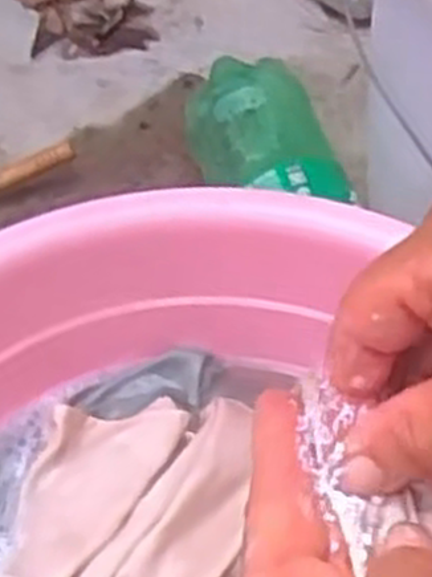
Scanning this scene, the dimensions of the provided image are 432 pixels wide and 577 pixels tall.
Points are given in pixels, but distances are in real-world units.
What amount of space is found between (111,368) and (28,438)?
71 millimetres

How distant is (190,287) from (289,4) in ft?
1.505

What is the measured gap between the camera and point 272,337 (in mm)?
693

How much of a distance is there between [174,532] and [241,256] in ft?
0.561

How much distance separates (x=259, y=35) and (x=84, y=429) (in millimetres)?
495

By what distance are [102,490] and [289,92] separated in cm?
38.0

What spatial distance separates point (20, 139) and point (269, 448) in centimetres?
69.4

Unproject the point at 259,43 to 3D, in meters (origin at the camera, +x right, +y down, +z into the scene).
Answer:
(0.041, -0.235, 1.019)

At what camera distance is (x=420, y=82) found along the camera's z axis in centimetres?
66.9

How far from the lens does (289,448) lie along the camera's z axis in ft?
1.030

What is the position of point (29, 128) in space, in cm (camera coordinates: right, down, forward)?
(-17.1, -14.7, 96.4)

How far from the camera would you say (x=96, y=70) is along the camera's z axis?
39.61 inches

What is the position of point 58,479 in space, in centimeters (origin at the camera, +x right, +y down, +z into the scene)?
(-9.9, 12.0, 66.4)

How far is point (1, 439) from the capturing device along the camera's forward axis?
26.80 inches

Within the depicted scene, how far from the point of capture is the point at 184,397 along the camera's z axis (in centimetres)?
69.4

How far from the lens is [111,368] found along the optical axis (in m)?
0.703

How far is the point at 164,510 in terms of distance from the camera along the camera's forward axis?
0.627m

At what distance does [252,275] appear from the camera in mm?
664
